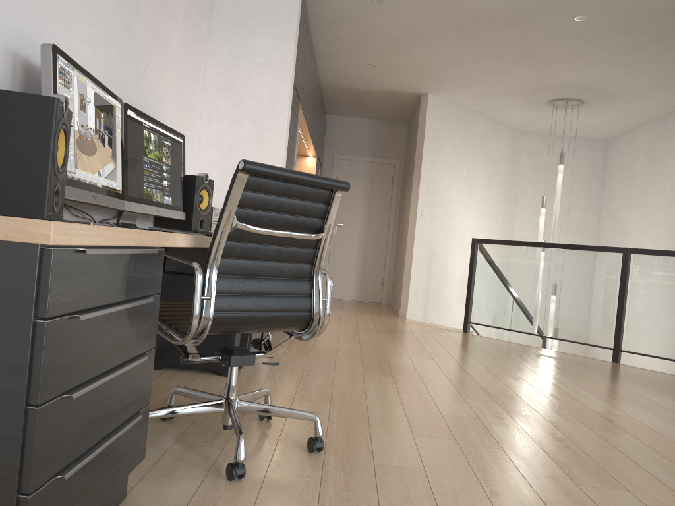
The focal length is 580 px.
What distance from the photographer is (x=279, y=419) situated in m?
2.50

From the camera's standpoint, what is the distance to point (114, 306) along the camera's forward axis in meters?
1.28

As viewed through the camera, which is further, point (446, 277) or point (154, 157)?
point (446, 277)

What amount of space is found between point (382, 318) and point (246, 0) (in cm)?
387

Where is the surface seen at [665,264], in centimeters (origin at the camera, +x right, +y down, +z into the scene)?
(272, 10, 484)

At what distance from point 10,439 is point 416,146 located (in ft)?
21.1

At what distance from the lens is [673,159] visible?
6.68m

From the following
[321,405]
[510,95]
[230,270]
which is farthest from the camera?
[510,95]

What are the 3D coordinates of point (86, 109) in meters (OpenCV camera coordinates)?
(-0.87, -0.50, 2.03)

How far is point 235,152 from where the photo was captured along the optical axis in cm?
401

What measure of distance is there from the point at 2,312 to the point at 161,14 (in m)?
2.52

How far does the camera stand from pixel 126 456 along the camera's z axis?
1.48 m

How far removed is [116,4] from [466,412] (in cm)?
249

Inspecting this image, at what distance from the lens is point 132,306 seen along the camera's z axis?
138cm

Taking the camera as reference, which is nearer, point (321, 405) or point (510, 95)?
point (321, 405)

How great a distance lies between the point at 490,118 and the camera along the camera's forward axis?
25.9 feet

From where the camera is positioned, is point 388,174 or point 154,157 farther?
point 388,174

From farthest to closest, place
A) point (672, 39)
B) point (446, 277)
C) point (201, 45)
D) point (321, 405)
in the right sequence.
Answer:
point (446, 277)
point (672, 39)
point (201, 45)
point (321, 405)

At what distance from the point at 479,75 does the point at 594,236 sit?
12.0 ft

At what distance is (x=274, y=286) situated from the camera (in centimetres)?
204

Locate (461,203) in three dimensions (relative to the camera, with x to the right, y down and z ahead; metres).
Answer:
(1.60, -0.65, 7.58)

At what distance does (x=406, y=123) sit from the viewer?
28.1 ft

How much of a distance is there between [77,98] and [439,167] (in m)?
5.69
